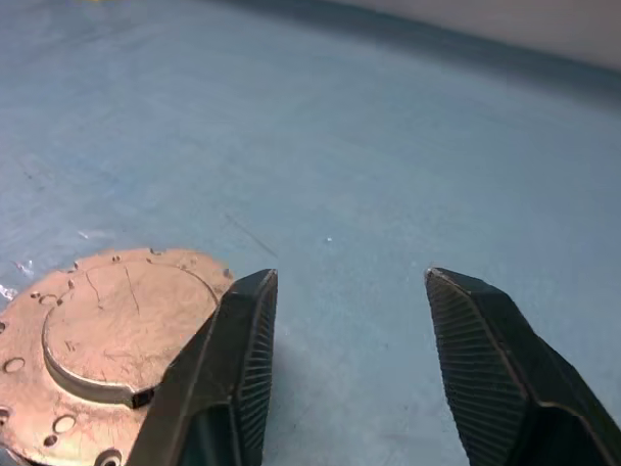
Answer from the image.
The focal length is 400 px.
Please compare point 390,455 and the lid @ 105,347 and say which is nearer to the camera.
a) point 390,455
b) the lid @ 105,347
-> b) the lid @ 105,347
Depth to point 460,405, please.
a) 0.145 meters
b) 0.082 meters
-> b) 0.082 meters
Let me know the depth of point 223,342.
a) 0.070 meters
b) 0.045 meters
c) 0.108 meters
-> a) 0.070 meters
